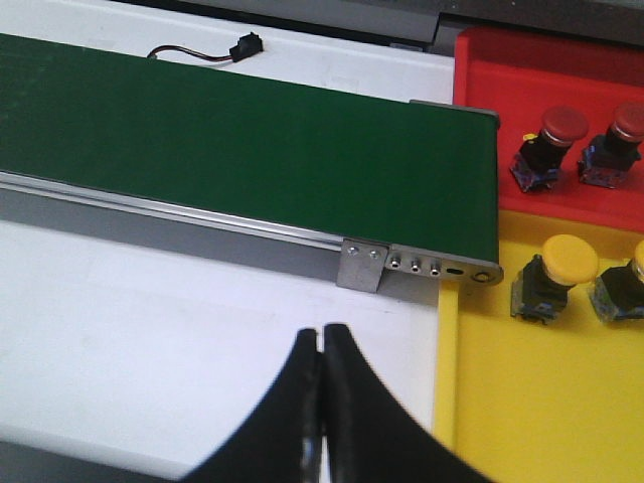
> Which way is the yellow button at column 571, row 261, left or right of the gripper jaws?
right
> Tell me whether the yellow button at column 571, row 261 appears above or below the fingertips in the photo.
above
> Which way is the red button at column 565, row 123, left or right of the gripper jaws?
right
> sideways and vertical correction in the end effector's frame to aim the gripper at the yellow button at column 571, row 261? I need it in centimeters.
16.5 to the right / 6.7 down
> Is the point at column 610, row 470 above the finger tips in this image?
no
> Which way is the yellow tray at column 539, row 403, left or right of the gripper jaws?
right
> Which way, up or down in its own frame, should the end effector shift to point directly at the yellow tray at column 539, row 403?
down
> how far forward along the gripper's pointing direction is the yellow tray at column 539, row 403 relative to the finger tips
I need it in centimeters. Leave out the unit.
19.4
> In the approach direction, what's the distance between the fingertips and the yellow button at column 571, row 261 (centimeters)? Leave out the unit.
21.0
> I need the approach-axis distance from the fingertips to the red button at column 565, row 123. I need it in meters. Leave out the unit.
0.318
